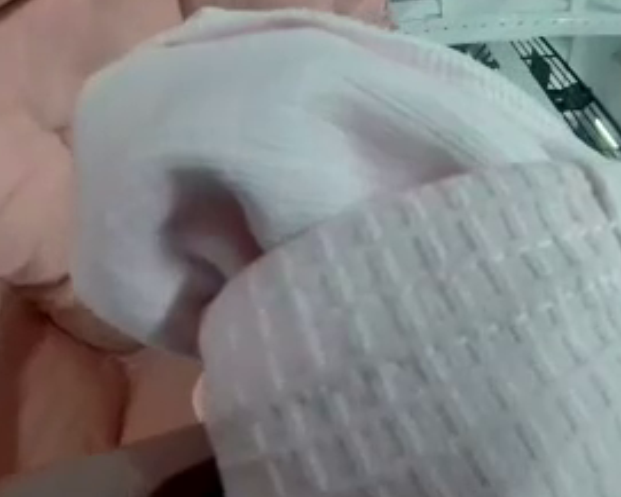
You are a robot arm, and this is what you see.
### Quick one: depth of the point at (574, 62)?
155.0 inches

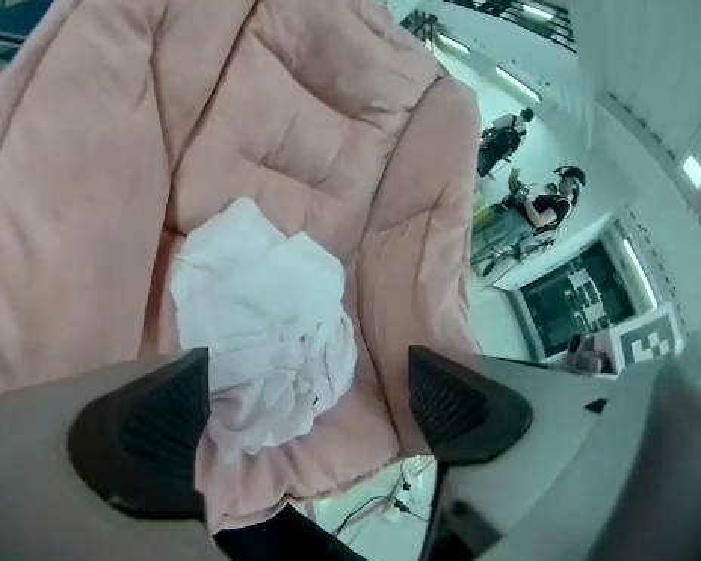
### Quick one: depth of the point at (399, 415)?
14.2 inches

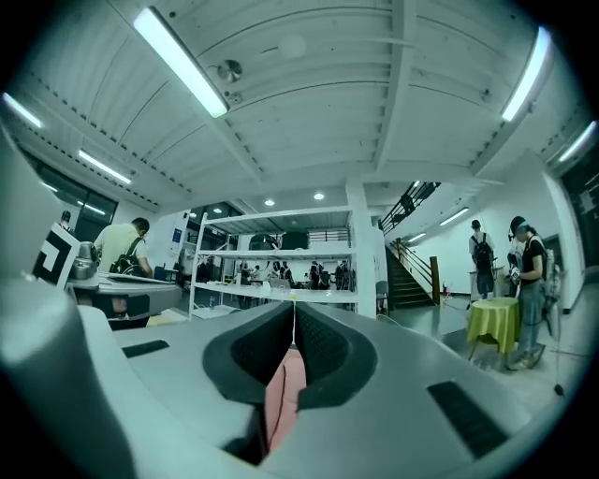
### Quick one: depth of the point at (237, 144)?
61.3 inches

